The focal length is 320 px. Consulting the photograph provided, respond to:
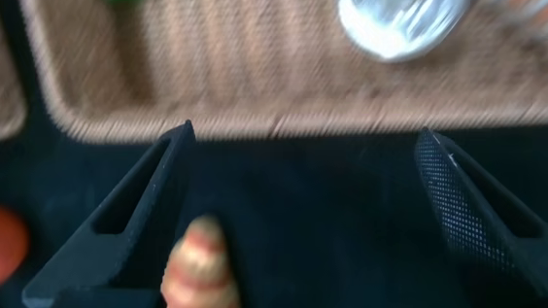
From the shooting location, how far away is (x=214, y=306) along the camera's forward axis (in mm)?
258

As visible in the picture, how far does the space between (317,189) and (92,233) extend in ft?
0.610

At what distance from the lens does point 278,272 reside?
27.6cm

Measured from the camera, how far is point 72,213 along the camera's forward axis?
0.940ft

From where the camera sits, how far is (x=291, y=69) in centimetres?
22.6

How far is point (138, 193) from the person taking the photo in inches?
3.94

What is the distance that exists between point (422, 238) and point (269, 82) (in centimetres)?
17.3

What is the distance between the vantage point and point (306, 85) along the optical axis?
0.227 meters

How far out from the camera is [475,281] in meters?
0.087

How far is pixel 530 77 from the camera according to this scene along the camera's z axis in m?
0.204

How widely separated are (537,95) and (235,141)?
199 mm

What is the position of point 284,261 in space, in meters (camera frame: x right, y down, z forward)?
(0.009, 0.093, 0.272)

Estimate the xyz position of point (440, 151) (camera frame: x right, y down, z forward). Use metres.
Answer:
(0.058, -0.001, 0.109)

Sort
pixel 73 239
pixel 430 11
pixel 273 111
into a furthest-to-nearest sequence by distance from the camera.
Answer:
pixel 273 111
pixel 430 11
pixel 73 239

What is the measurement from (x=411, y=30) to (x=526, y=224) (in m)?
0.119

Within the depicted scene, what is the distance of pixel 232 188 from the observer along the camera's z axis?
0.852 feet

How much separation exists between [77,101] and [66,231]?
15.9 cm

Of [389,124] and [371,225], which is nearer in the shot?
[389,124]

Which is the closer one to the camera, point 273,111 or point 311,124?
point 311,124

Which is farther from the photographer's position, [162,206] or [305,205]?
[305,205]

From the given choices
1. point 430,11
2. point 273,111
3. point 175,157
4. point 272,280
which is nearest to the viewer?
point 175,157

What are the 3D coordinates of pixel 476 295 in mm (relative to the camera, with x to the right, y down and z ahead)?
(57, 40, 87)

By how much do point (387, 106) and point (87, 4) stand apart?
0.650 feet
